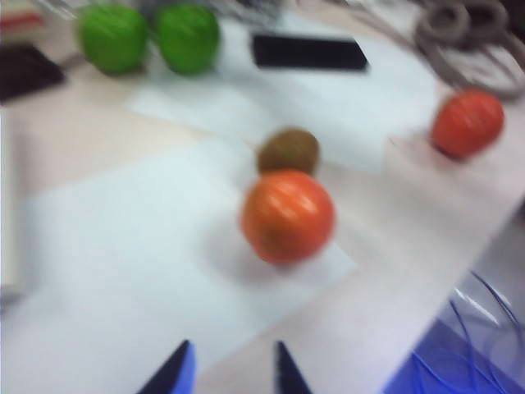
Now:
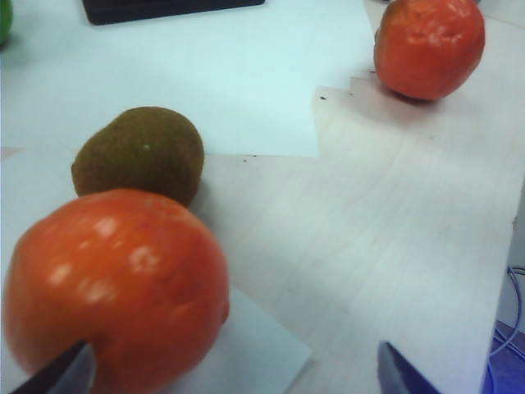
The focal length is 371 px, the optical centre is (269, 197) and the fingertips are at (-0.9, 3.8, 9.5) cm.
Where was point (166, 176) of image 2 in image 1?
[305, 166]
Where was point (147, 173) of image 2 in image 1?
[297, 163]
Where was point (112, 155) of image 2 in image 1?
[282, 151]
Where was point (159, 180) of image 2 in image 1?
[302, 167]
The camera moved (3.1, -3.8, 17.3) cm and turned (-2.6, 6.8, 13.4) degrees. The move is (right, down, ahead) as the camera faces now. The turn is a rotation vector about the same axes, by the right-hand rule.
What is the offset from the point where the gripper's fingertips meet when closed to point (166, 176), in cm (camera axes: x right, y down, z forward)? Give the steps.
Same point in image 1: (305, 166)
Lens distortion: small
With the camera's turn undone = (305, 166) rotated by (2.6, -6.8, -13.4) degrees = (251, 147)
Disparity in x = 251 - 166 = 85 px
Pixels from centre = 251 - 269 = -18 px
Depth = (focal length * move right - pixels from centre * move ahead) / disparity = (371 * 3.1 - (-18) * 17.3) / 85 = (1150.1 - (-311.4)) / 85 = 1461.5 / 85 = 17.2 cm
Right of the camera = (x - centre x) * depth / focal length = (166 - 269) * 17.2 / 371 = -4.8 cm
Down from the camera = (y - centre y) * depth / focal length = (176 - 197) * 17.2 / 371 = -1.0 cm
From the fingertips = (right, down, depth) - fingertips = (-4.8, -1.0, 17.2) - (-0.9, 3.8, 9.5) = (-3.9, -4.8, 7.7) cm
Is that point where the fingertips would close? no
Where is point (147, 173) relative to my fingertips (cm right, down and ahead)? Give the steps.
Same point in image 1: (297, 163)
Lens distortion: small
With the camera's turn undone = (297, 163) rotated by (2.6, -6.8, -13.4) degrees = (243, 146)
Disparity in x = 243 - 147 = 96 px
Pixels from centre = 243 - 269 = -26 px
Depth = (focal length * move right - pixels from centre * move ahead) / disparity = (371 * 3.1 - (-26) * 17.3) / 96 = (1150.1 - (-449.8)) / 96 = 1599.9 / 96 = 16.7 cm
Right of the camera = (x - centre x) * depth / focal length = (147 - 269) * 16.7 / 371 = -5.5 cm
Down from the camera = (y - centre y) * depth / focal length = (173 - 197) * 16.7 / 371 = -1.1 cm
From the fingertips = (right, down, depth) - fingertips = (-5.5, -1.1, 16.7) - (-0.9, 3.8, 9.5) = (-4.6, -4.9, 7.2) cm
Is that point where the fingertips would close? no
